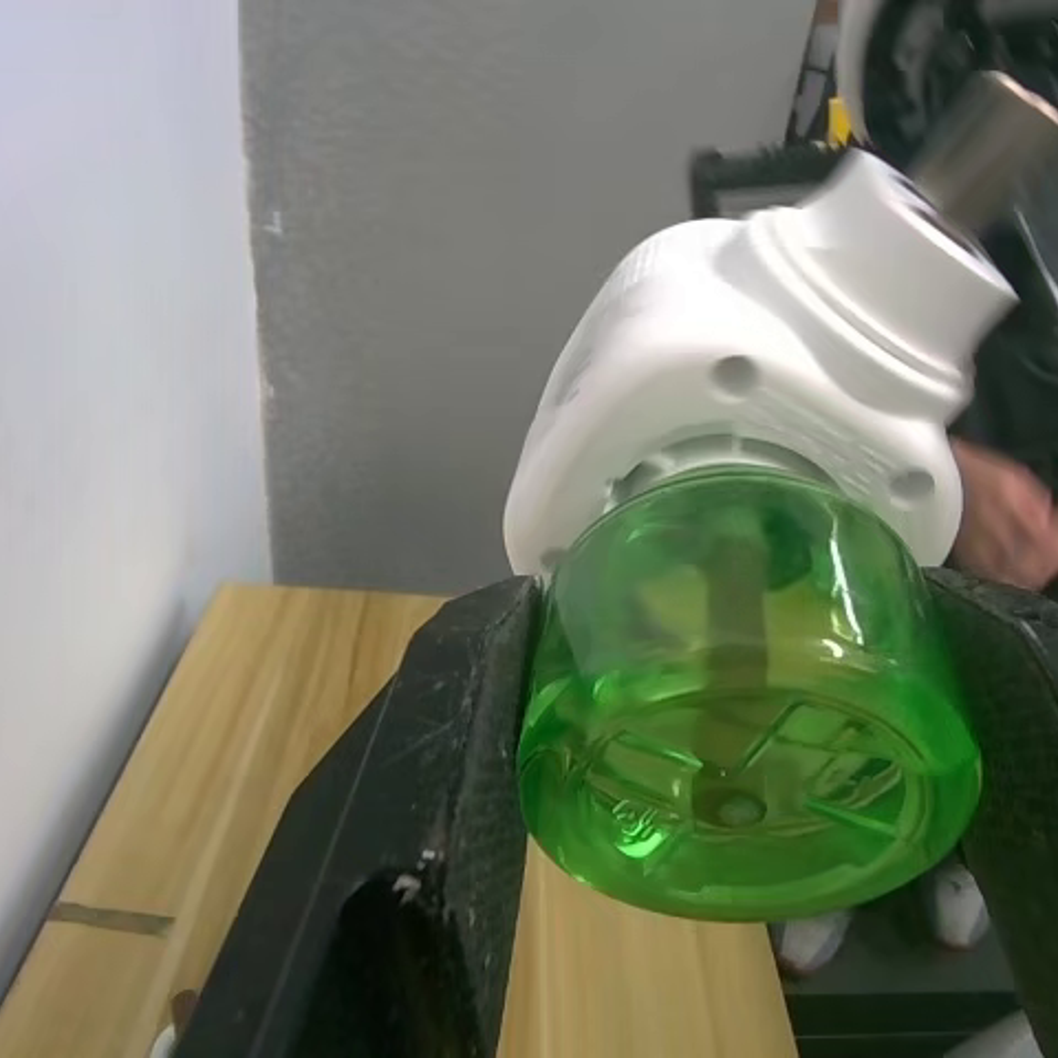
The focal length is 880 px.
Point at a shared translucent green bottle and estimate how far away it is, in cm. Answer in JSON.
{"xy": [739, 686], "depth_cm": 7.5}
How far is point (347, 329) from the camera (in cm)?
61.7
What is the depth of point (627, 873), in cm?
9.1
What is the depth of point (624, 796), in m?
0.09
